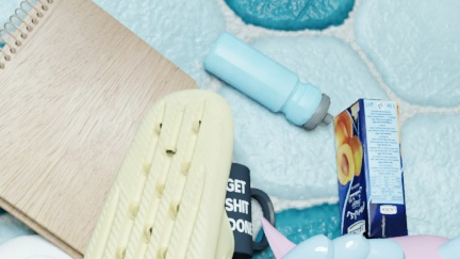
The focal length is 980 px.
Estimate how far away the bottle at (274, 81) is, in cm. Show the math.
Endpoints: (210, 48), (328, 122)
Actual size ≈ 12.9 cm
Size in pixels = √((328 − 210)² + (122 − 48)²) = 139 px
Depth = focal length × actual size / size in pixels = 980 × 12.9 / 139 = 90.9 cm
